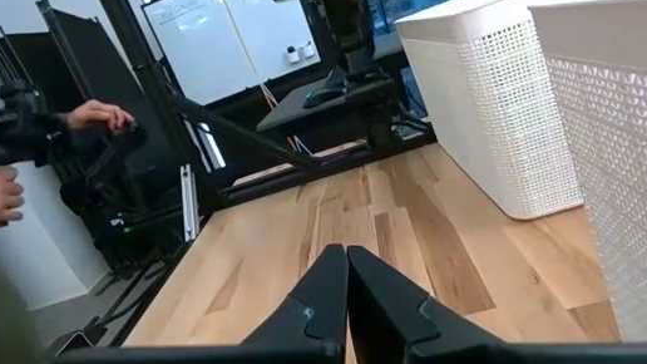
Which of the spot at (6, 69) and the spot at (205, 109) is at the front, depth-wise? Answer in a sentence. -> That would be the spot at (205, 109).
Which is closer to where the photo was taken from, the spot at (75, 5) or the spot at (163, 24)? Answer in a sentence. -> I'd say the spot at (75, 5).
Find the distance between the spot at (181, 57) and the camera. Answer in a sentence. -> That's 342 cm.
